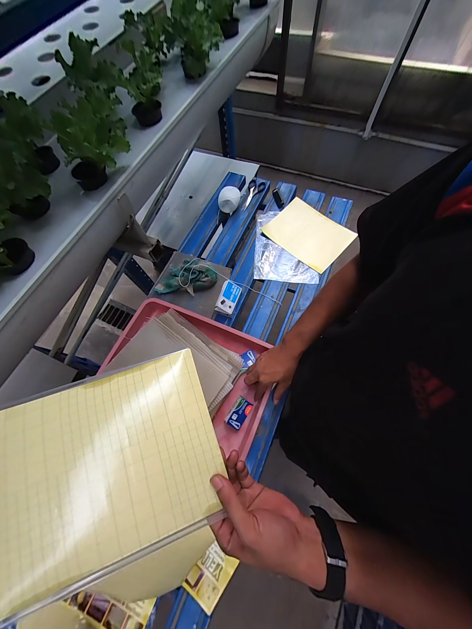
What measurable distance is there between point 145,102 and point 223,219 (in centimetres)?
36.6

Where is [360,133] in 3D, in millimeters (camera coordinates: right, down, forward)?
(887, -1289, 1519)

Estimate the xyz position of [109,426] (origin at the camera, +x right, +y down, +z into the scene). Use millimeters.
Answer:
(-156, 139, 264)

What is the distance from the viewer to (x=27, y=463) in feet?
0.795

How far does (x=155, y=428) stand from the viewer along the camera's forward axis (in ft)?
0.887

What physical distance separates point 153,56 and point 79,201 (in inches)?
19.21

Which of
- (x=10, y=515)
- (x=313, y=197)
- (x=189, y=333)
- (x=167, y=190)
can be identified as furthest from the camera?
(x=167, y=190)

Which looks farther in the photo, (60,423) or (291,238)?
(291,238)

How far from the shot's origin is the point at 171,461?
0.265 metres

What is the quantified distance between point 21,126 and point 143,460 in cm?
73.7

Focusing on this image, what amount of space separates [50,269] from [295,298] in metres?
0.600

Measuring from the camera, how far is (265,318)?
61.3 cm

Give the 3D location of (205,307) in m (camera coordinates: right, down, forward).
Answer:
(-0.091, -0.021, 0.640)

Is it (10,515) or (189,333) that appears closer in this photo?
(10,515)

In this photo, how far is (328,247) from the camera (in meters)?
0.679

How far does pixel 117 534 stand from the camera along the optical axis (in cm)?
23.7

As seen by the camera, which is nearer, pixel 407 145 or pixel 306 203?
pixel 306 203

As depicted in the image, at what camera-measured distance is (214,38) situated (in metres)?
0.591

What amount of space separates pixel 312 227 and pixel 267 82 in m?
1.862

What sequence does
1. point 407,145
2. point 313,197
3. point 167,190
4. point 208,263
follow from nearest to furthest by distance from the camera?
point 208,263, point 313,197, point 167,190, point 407,145

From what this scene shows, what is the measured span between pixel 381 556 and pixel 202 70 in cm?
110.1

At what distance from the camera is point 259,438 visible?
0.511 m

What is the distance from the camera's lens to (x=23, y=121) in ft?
1.580
